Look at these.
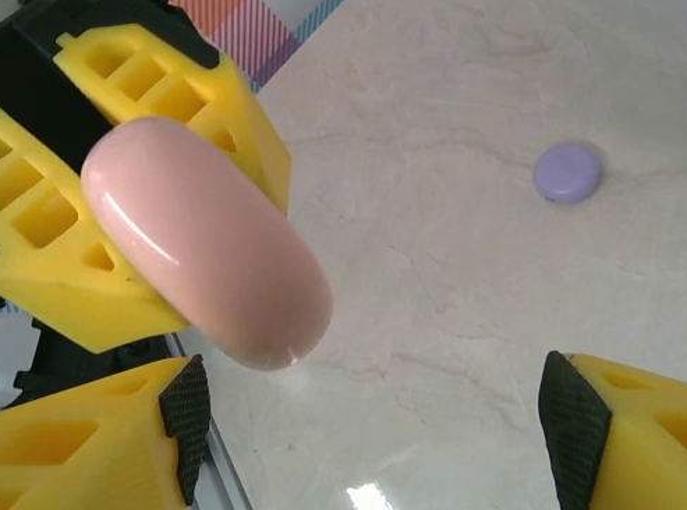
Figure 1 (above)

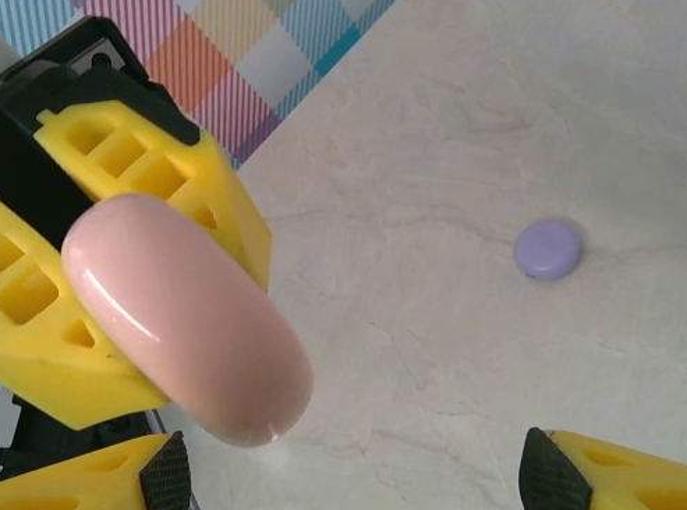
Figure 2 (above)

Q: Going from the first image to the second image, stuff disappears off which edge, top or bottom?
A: bottom
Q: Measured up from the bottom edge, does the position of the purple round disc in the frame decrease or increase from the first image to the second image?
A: decrease
